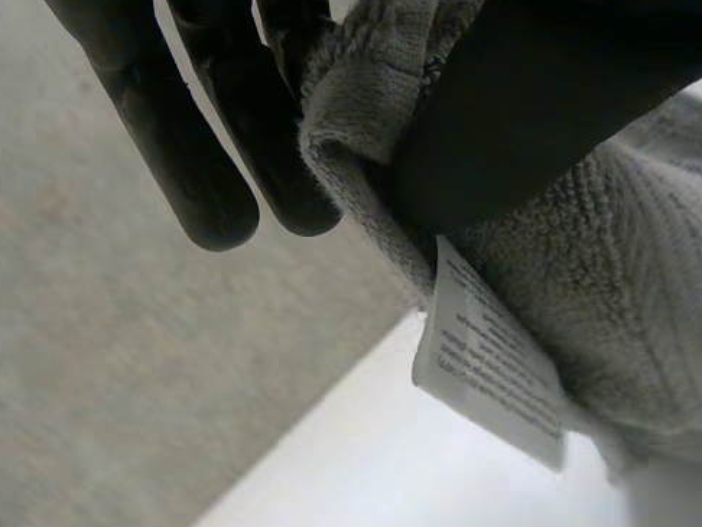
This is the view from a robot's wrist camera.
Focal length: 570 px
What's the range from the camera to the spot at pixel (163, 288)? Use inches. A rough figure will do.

~28 inches

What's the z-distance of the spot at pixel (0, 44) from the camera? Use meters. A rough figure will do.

~0.63 meters

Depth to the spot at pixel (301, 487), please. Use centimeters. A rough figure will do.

~63 centimeters

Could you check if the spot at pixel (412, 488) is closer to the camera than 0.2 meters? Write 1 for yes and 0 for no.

0

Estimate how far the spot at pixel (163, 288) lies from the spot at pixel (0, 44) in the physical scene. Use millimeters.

~327 millimeters

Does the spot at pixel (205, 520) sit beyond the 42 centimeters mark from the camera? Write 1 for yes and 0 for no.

1

